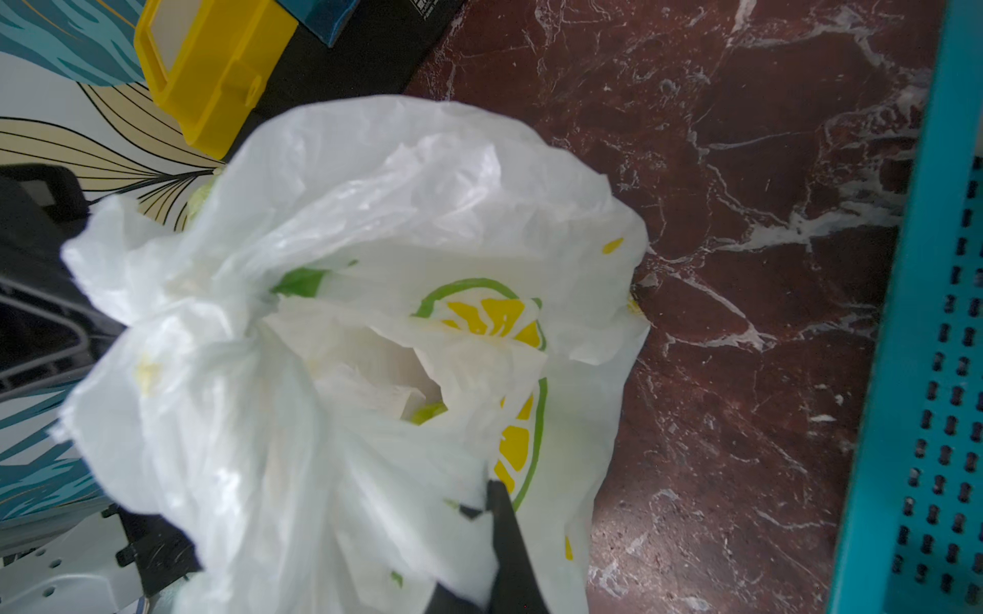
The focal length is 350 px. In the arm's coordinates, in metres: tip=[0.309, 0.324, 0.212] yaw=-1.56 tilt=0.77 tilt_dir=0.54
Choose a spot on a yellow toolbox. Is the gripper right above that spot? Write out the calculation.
Yellow toolbox: pixel (212, 68)
Going straight down, the gripper lands at: (485, 499)
Error right in the picture ~ -0.274 m
Error up in the picture ~ 0.264 m
Picture right, in the arm's axes = (cos(yaw), sin(yaw)) = (cos(-1.56), sin(-1.56)) = (0.011, -1.000)
Picture up, in the arm's axes = (-sin(yaw), cos(yaw)) = (1.000, 0.011)
Move = error right * picture right + error up * picture up = -0.274 * (0.011, -1.000) + 0.264 * (1.000, 0.011) = (0.261, 0.277) m
New position = tip + move = (0.309, 0.324) + (0.261, 0.277) = (0.570, 0.601) m
Length of the move = sqrt(0.261**2 + 0.277**2) = 0.381 m
Lined up (within 0.02 m)? 0.381 >= 0.02, so no
